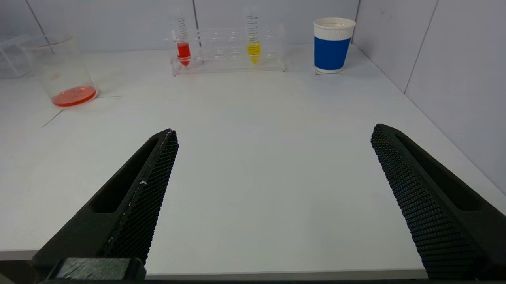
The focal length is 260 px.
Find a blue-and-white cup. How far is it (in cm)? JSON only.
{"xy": [333, 28], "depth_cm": 45.6}
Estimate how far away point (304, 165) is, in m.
0.31
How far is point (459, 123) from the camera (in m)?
0.33
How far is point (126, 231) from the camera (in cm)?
7.5
